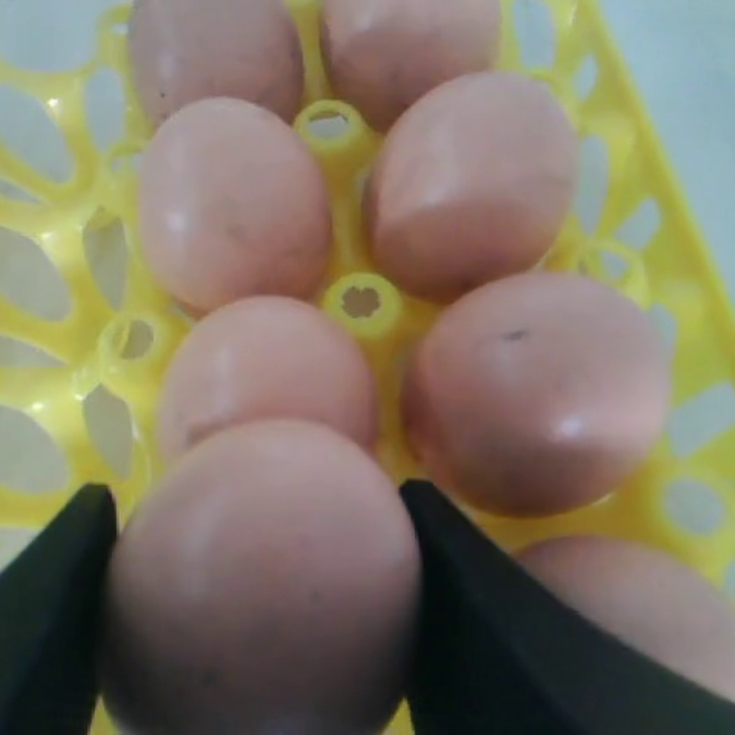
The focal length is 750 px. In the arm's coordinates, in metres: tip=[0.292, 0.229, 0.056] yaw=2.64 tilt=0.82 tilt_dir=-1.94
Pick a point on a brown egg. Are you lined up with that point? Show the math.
Brown egg: at (264, 590)
Where the gripper would land, going straight down: (255, 536)
Gap right in the picture ≈ 0.004 m
Gap up in the picture ≈ -0.012 m
Picture right, in the arm's axes = (cos(yaw), sin(yaw)) = (cos(2.64), sin(2.64)) = (-0.877, 0.481)
Picture up, in the arm's axes = (-sin(yaw), cos(yaw)) = (-0.481, -0.877)
Move = gap right × picture right + gap up × picture up = 0.004 × (-0.877, 0.481) + (-0.012) × (-0.481, -0.877) = (0.002, 0.012) m
New position = tip + move = (0.292, 0.229) + (0.002, 0.012) = (0.294, 0.241) m
Length of the move = √(0.002² + 0.012²) = 0.012 m
Lined up (within 0.02 m)? 0.012 < 0.02, so yes
